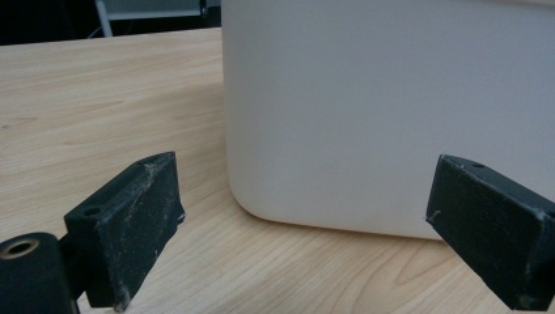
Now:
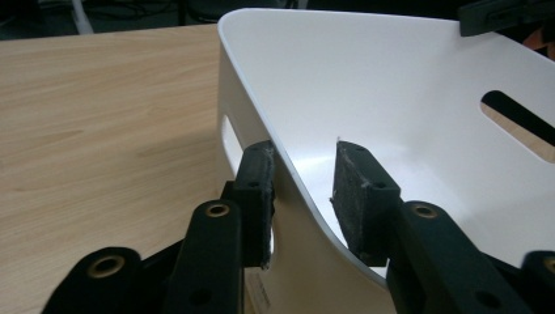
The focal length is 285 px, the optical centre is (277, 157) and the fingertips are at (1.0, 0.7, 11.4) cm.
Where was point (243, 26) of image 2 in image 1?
out of view
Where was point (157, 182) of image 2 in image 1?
[195, 138]
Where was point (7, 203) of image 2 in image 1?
[57, 153]
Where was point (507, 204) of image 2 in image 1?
out of view
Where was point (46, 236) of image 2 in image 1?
[92, 178]
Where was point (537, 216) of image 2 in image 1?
out of view
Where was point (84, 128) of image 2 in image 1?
[125, 99]
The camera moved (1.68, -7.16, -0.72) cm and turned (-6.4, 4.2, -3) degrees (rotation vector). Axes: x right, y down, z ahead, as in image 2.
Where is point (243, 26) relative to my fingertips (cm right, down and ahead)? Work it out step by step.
In image 1: out of view, so can't triangulate
Estimated depth ≈ 18.7 cm
Right of the camera = (x − centre x) × depth ÷ focal length = (243 − 277) × 18.7 ÷ 285 = -2.2 cm
Down from the camera = (y − centre y) × depth ÷ focal length = (26 − 157) × 18.7 ÷ 285 = -8.6 cm
From the fingertips = (right, down, depth) − fingertips = (-2.2, -8.6, 18.7) − (1.0, 0.7, 11.4) = (-3.2, -9.3, 7.3) cm
Between the fingers? no
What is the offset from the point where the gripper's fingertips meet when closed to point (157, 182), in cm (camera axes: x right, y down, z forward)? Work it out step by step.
In image 1: (195, 138)
Lens distortion: small
Corrected for the turn = (195, 138) rotated by (6.4, -4.2, 3) degrees = (172, 100)
Shift in y = 100 − 182 = -82 px
Pixels from centre = 100 − 157 = -57 px
Depth = (focal length × move down − pixels from centre × move ahead) ÷ shift = (285 × (-7.16) − (-57) × (-0.72)) ÷ (-82) = (-2040.6 − 41.04) ÷ (-82) = -2081.64 ÷ (-82) = 25.4 cm
Right of the camera = (x − centre x) × depth ÷ focal length = (157 − 277) × 25.4 ÷ 285 = -10.7 cm
Down from the camera = (y − centre y) × depth ÷ focal length = (182 − 157) × 25.4 ÷ 285 = 2.2 cm
From the fingertips = (right, down, depth) − fingertips = (-10.7, 2.2, 25.4) − (1.0, 0.7, 11.4) = (-11.7, 1.5, 14.0) cm
Between the fingers? no
